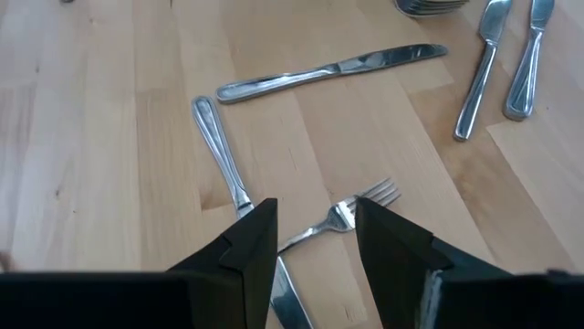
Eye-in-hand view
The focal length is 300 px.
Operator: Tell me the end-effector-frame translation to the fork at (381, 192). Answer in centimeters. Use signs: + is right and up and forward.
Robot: (+5.7, -4.1, +10.2)
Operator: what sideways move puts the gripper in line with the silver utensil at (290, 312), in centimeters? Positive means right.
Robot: -1.0
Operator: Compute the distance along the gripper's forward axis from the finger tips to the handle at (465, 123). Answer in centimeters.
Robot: 13.9
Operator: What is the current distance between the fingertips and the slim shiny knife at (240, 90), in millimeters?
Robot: 183
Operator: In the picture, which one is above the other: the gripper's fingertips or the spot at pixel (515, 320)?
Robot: the gripper's fingertips
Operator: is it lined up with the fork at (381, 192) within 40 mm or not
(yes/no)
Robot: no
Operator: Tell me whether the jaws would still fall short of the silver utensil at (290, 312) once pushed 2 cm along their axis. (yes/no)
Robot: yes
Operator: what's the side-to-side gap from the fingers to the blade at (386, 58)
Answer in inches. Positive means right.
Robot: +3.1
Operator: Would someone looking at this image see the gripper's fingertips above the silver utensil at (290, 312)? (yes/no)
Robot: yes
